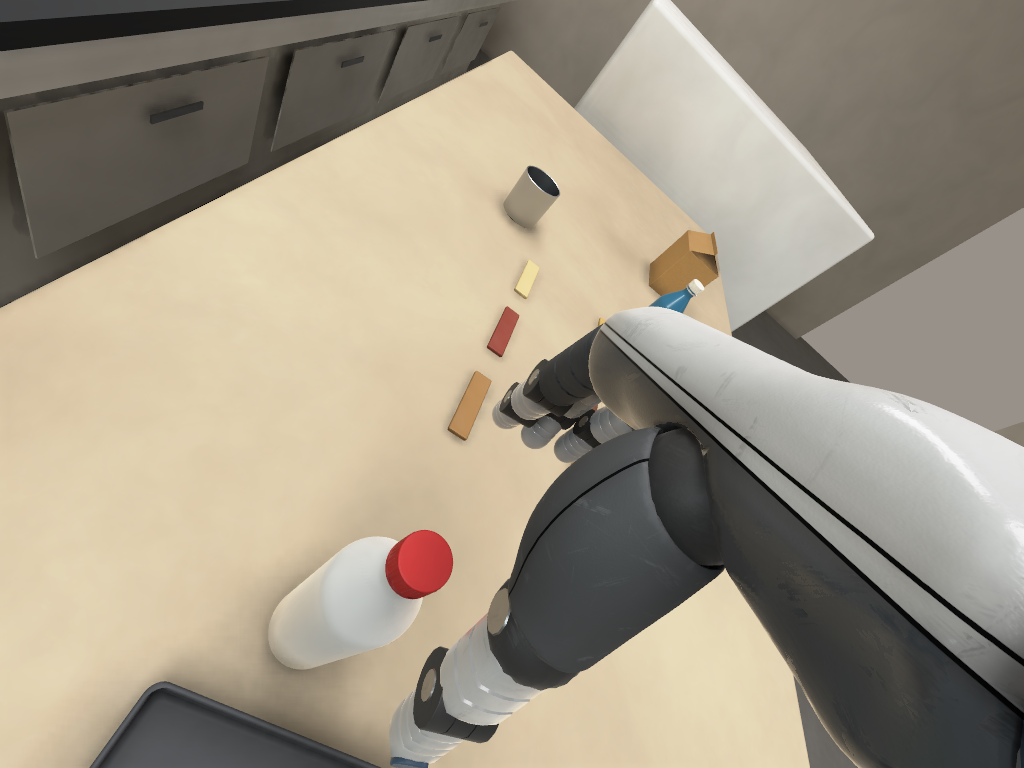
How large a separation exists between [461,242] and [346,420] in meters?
0.448

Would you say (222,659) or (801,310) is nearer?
(222,659)

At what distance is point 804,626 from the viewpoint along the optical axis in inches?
2.80

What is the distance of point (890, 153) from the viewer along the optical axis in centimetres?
386.0

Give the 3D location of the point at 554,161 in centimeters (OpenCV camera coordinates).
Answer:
(12.5, -65.6, 131.0)

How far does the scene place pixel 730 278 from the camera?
83.40 inches

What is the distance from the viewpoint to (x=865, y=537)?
0.215 feet

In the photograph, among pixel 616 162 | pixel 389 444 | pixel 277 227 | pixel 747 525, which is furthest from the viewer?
pixel 616 162

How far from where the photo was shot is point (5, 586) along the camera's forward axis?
30.5 cm

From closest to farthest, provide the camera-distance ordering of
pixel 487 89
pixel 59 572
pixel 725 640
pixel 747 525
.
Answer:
pixel 747 525, pixel 59 572, pixel 725 640, pixel 487 89

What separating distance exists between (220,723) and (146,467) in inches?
8.34

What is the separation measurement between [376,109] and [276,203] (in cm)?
221.7

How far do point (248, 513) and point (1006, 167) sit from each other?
5.841 meters

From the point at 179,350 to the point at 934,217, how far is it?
5.774 m

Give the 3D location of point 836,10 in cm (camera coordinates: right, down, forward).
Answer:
(246.4, -283.6, 337.3)

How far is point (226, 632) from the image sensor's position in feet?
1.173

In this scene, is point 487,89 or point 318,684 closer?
point 318,684

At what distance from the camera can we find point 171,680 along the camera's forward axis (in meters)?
0.327

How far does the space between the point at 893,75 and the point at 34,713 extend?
5.365 meters

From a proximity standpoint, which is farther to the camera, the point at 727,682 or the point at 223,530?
the point at 727,682

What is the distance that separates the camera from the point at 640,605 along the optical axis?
0.102 m

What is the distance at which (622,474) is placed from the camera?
0.334 feet

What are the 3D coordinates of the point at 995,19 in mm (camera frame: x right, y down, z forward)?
(3491, -2631, 3207)
